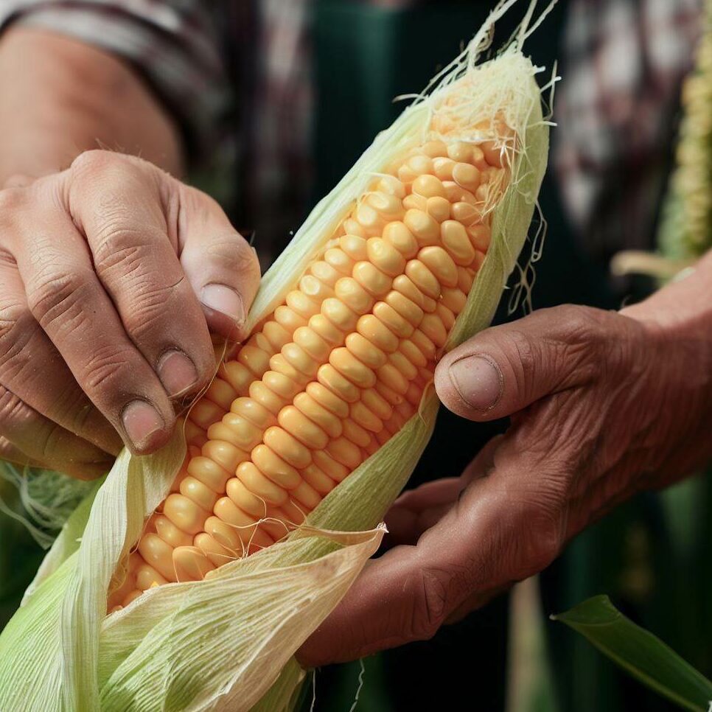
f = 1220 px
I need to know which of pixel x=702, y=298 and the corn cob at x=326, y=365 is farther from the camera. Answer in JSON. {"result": "pixel x=702, y=298"}
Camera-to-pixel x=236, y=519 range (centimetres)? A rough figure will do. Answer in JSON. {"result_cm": 32}
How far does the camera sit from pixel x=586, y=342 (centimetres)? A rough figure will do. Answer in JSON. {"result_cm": 34}
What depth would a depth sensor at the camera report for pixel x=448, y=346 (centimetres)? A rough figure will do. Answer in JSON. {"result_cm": 34}
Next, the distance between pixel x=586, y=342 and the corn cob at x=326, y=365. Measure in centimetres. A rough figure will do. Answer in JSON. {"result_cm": 8}
